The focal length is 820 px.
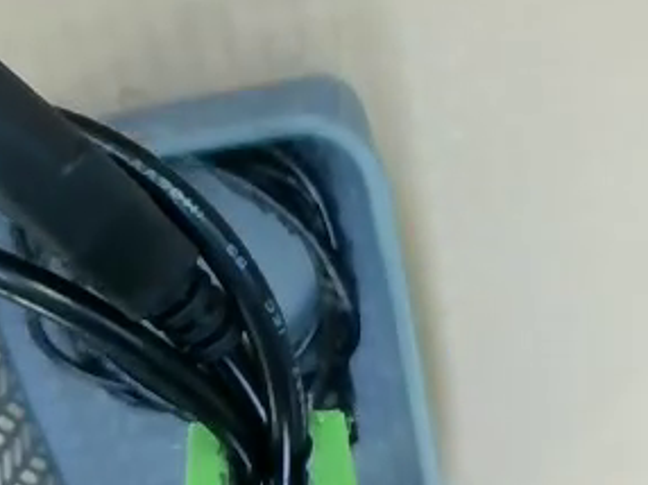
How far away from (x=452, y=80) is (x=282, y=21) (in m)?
0.08

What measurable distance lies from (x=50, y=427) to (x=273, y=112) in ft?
0.87

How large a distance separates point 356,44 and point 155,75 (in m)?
0.09

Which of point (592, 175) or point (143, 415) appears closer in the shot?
point (592, 175)

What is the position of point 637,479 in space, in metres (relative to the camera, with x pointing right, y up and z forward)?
(0.172, -0.127, 0.413)

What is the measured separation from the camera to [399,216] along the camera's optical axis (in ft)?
1.21

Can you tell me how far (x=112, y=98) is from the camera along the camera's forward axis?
35.6 centimetres

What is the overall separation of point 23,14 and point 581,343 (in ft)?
0.99

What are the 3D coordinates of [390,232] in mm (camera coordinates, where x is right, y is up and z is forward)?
(19, 3, 238)

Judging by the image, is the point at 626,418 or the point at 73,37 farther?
the point at 626,418

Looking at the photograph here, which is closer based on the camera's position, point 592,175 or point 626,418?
point 592,175

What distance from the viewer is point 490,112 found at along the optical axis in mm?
347

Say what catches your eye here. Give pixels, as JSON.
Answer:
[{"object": "coiled cable", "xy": [82, 202]}]

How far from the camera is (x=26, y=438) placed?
0.41m

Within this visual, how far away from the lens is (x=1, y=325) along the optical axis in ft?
1.31

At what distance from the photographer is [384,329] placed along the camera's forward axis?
38.8cm

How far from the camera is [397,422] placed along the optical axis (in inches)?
16.03

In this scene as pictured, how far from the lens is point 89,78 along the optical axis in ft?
1.16
